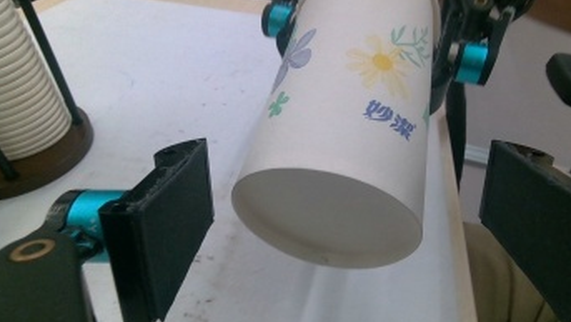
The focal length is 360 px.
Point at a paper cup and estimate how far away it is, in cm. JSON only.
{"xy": [328, 194], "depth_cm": 9.9}
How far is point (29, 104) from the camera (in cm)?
24.7
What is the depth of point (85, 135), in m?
0.286
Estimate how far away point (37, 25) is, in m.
0.243
